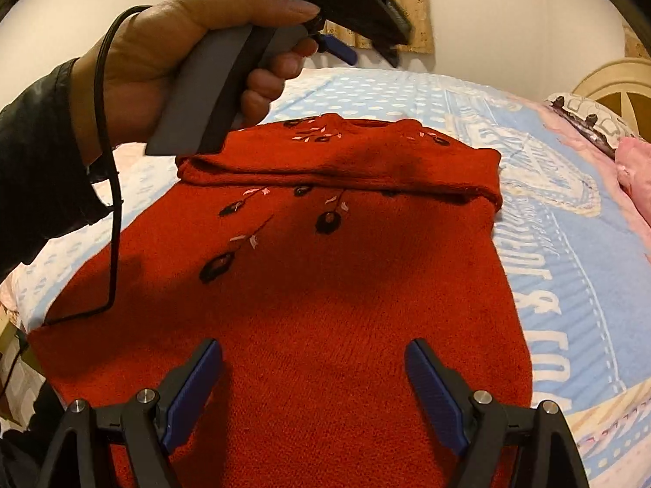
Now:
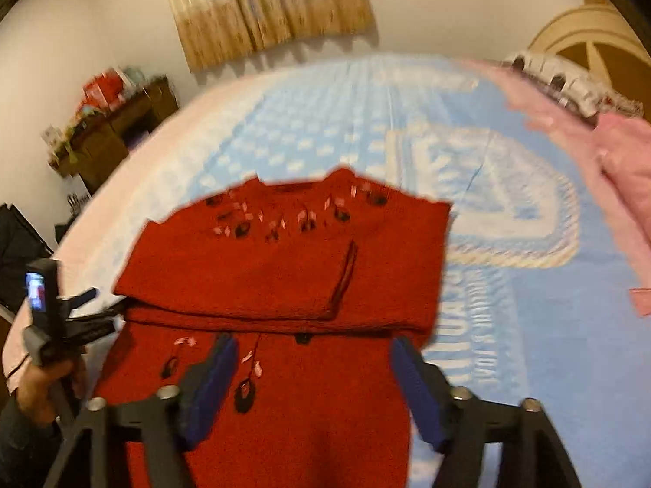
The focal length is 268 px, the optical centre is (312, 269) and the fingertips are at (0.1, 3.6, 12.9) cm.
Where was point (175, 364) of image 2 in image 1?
[239, 206]
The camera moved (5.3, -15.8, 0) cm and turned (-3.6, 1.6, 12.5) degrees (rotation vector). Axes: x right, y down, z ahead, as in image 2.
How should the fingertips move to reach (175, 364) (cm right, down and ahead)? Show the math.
In image 1: (239, 206)
Lens distortion: too large to triangulate
Depth ≈ 24.0 cm
Right of the camera ≈ -14.3 cm
Down from the camera ≈ 9.9 cm
From the fingertips = (right, down, depth) - fingertips = (-14.3, 9.9, 24.0) - (0.1, 3.6, 12.9) = (-14.4, 6.3, 11.1) cm
Between the fingers? no
